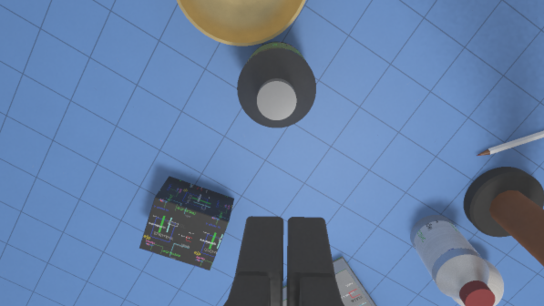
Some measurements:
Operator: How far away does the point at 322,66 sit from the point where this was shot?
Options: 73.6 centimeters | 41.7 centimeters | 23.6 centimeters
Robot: 41.7 centimeters
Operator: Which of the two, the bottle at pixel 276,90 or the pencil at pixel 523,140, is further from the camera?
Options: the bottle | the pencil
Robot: the pencil
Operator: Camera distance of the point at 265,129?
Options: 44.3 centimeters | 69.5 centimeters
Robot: 44.3 centimeters
